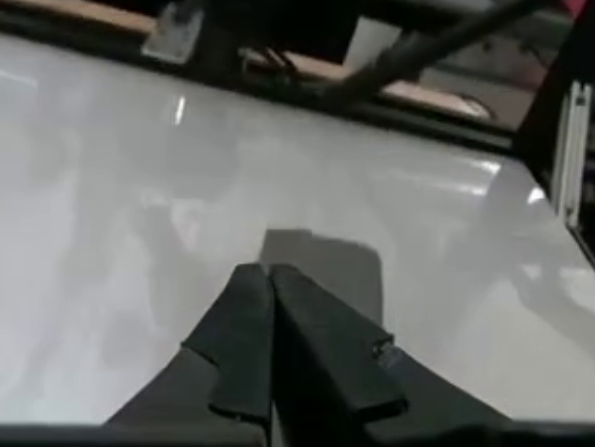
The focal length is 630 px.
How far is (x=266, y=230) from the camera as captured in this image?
1.611ft

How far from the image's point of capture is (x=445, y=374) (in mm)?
421

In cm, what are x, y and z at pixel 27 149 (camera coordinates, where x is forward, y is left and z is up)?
(48.7, 22.2, 6.1)

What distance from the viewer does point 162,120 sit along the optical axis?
59.2 centimetres

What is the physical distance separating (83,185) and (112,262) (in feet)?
0.305

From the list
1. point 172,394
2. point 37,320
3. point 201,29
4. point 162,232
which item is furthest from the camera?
point 201,29

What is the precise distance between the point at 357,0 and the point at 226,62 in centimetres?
44.8

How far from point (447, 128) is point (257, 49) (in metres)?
0.237

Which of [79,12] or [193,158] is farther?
[79,12]

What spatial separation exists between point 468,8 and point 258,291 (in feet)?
3.525

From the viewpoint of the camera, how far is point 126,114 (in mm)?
582

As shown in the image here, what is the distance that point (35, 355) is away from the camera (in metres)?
0.332

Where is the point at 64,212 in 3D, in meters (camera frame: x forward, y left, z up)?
(0.437, 0.171, 0.008)

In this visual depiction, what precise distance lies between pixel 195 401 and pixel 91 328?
1.056 ft

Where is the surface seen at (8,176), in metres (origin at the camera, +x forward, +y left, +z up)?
(0.451, 0.222, 0.036)

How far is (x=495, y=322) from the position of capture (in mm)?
484

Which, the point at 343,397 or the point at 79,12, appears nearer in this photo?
the point at 343,397

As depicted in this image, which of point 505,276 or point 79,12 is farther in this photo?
point 79,12

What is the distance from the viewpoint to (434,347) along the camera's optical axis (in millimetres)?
439

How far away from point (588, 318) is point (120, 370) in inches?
14.49

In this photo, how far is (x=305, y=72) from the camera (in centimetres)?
77.1

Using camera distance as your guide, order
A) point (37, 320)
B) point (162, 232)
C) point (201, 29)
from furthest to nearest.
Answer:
point (201, 29)
point (162, 232)
point (37, 320)

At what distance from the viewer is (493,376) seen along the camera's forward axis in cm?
43.3
